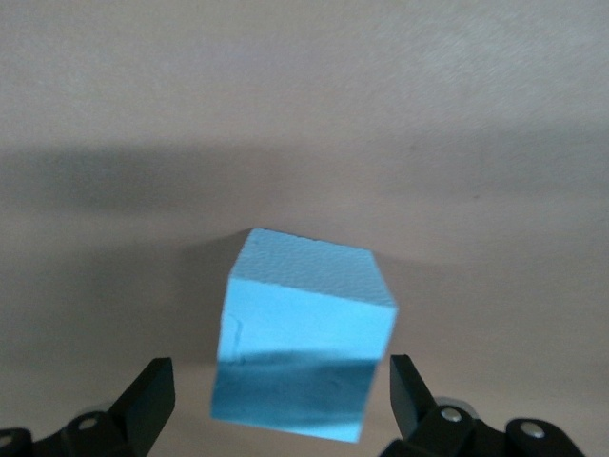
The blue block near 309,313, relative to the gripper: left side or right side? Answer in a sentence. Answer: Aligning the TCP with the blue block near 309,313 requires a shift to the right.
